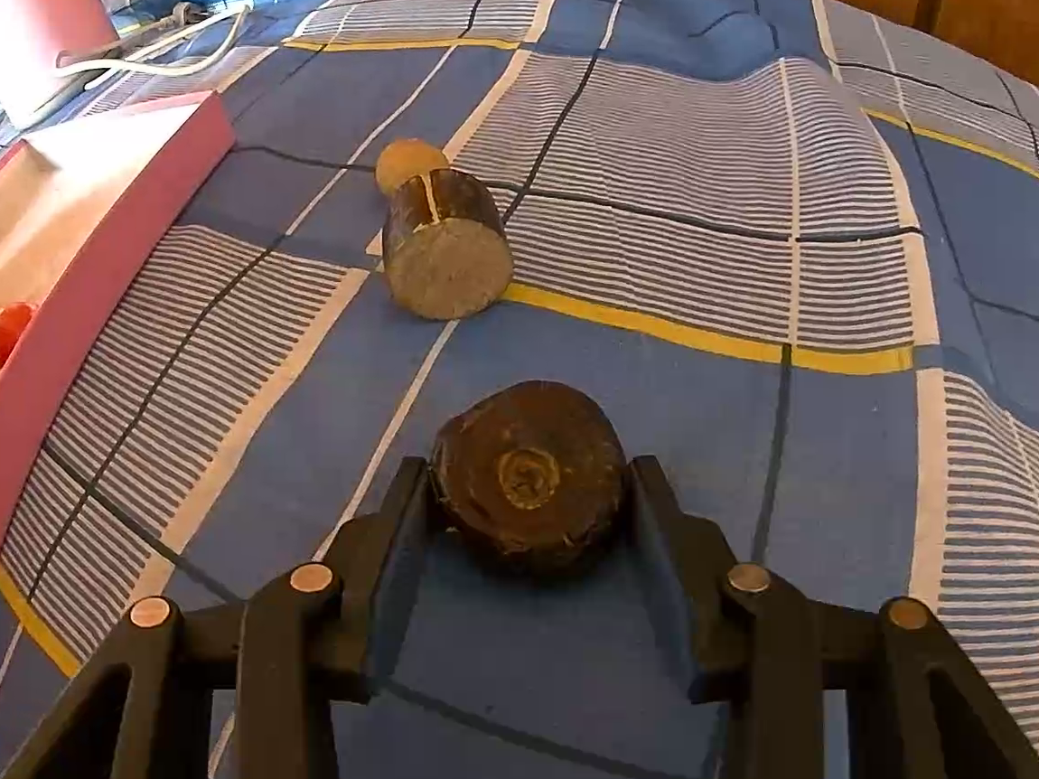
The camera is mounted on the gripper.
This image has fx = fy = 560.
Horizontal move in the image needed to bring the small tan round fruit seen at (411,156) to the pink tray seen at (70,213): left.
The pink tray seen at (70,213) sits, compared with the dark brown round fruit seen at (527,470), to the left in the photo.
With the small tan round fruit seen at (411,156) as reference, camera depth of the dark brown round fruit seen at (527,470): closer.
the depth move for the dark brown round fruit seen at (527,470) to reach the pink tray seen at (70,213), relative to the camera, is farther
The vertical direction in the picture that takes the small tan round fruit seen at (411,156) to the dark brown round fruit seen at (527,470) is down.
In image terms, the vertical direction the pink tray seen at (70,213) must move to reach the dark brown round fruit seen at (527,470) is down.
